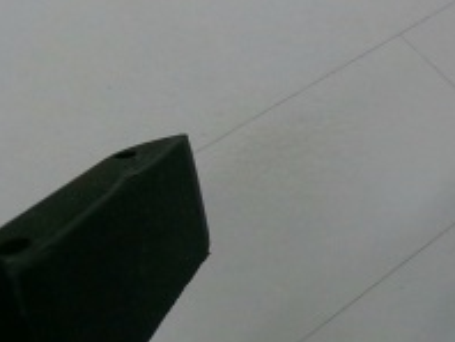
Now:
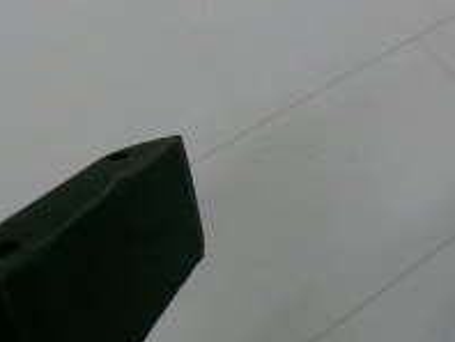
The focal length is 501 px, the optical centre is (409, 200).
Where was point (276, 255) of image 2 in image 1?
[263, 256]
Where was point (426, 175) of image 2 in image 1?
[413, 172]
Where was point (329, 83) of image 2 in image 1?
[314, 81]
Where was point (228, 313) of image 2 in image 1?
[214, 315]
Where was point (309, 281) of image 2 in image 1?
[296, 281]
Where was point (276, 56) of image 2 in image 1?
[261, 54]
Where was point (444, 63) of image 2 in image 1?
[430, 59]
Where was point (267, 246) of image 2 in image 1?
[253, 247]
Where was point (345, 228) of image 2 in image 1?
[332, 227]
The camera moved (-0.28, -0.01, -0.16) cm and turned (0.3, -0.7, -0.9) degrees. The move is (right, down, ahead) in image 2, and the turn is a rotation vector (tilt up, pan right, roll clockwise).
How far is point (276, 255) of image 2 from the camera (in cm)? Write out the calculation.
Same point in image 1: (263, 256)
Lens distortion: small
Without the rotation = (263, 256) rotated by (-0.3, 0.7, 0.9) degrees = (269, 256)
Disparity in x = 269 - 276 = -7 px, too small to triangulate
Depth by eye ≈ 19.4 cm
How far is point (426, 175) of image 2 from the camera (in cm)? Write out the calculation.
Same point in image 1: (413, 172)
Lens distortion: small
Without the rotation = (413, 172) rotated by (-0.3, 0.7, 0.9) degrees = (420, 175)
Disparity in x = 420 - 426 = -6 px, too small to triangulate
Depth by eye ≈ 21.1 cm
